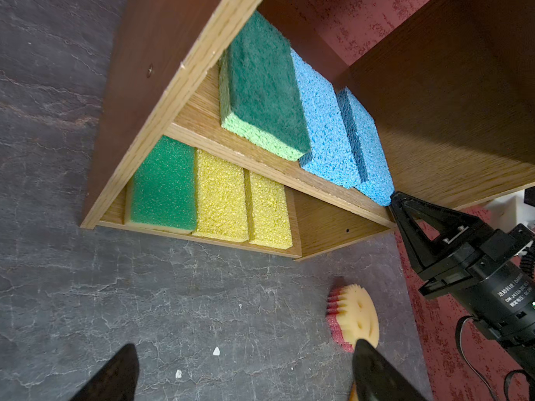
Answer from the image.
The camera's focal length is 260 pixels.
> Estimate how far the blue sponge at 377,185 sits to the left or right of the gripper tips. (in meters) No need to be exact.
It's 0.14 meters to the right.
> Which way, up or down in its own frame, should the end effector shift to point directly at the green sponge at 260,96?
The gripper should go up.
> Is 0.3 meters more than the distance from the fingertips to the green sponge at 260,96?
Yes.
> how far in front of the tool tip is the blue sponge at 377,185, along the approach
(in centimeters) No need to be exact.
That'd be 19 centimeters.
